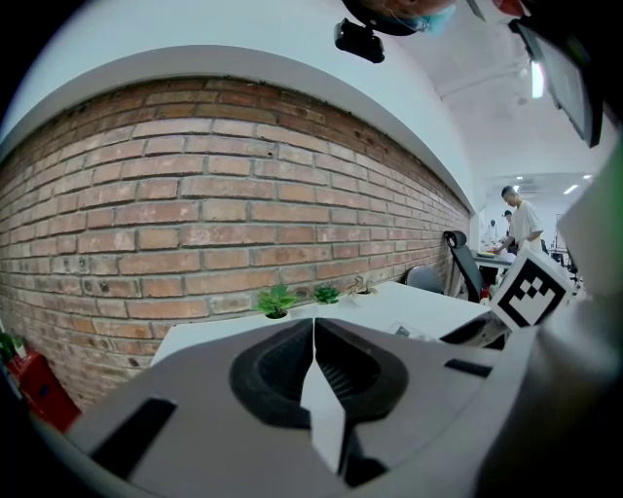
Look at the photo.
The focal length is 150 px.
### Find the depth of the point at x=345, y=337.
3.1 inches

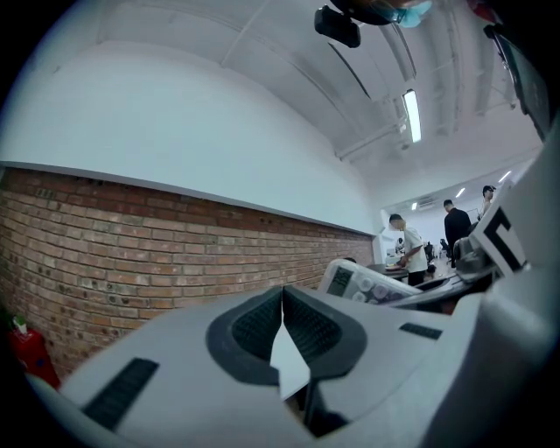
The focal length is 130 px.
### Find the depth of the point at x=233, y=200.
28.6 inches

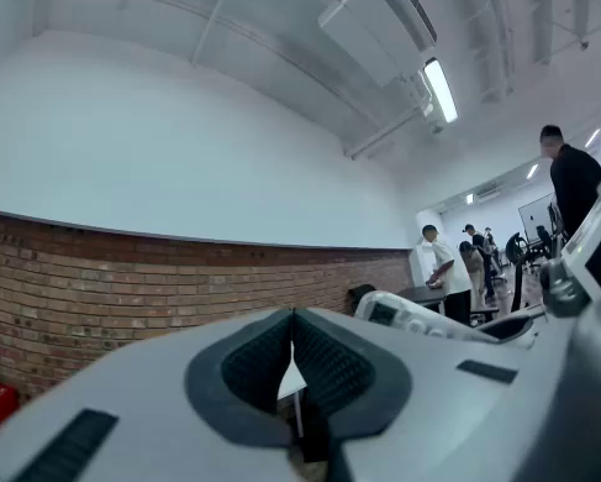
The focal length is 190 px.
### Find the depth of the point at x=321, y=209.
65.6 inches

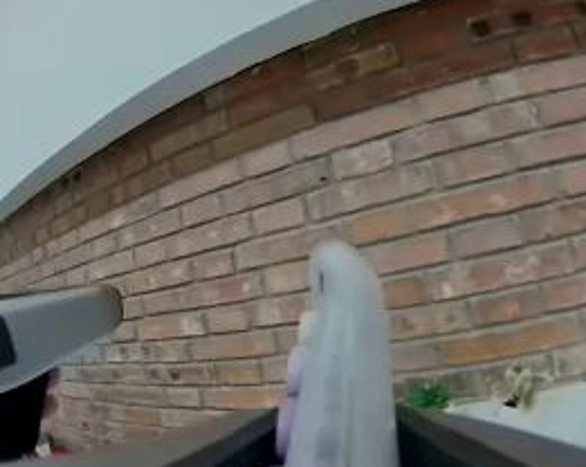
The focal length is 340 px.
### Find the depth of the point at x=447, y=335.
19.5 inches

